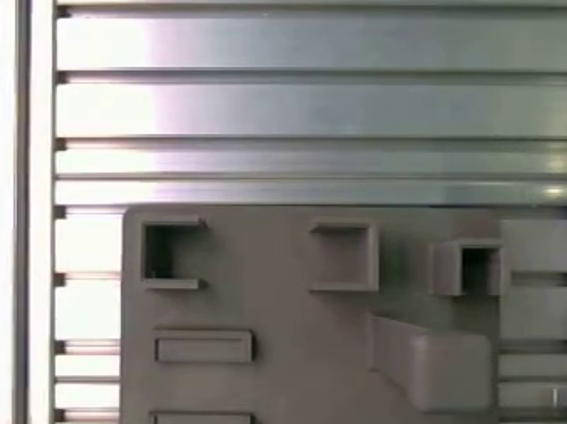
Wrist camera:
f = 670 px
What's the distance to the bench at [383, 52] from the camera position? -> 40.5 centimetres
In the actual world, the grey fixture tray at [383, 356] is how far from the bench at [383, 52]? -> 18.0 centimetres
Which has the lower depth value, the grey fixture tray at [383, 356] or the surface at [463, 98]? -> the grey fixture tray at [383, 356]
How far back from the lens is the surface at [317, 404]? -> 37.6 centimetres
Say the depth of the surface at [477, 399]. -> 24.2 centimetres
